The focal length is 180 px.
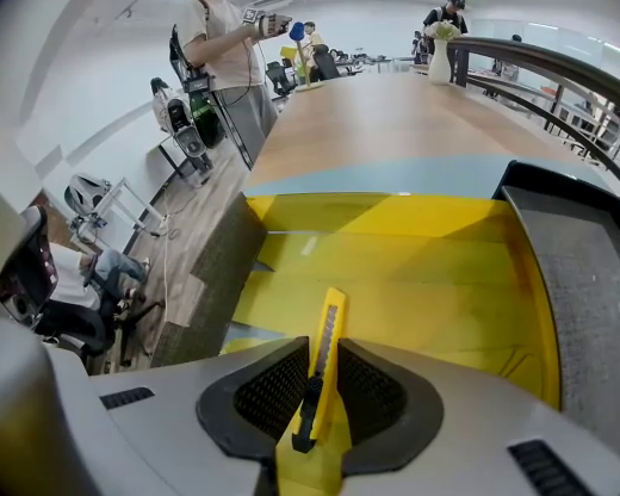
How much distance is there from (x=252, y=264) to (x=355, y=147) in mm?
238

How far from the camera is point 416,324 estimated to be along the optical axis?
9.9cm

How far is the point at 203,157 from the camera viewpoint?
7.683ft

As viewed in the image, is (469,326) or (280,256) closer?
(469,326)

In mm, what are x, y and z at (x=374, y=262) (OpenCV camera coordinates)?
(50, 11, 132)

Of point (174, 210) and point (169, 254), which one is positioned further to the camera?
point (174, 210)

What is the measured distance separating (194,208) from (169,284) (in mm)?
996

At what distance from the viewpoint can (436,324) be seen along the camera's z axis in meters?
0.095

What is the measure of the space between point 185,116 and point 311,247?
2863mm

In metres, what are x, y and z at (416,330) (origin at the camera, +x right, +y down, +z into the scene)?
(0.068, 0.053, 0.097)

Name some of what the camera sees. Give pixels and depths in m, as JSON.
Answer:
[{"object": "utility knife", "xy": [328, 330], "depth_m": 0.110}, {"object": "yellow box", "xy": [369, 214], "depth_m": 0.131}]

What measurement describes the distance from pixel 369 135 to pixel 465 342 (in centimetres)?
32.7

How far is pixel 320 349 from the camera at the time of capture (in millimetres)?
103

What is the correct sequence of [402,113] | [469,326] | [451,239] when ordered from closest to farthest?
[469,326]
[451,239]
[402,113]

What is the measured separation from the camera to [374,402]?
63 mm

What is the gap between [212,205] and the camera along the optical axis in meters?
1.811

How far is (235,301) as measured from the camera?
0.468ft

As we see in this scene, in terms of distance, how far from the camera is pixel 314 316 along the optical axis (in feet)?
0.402
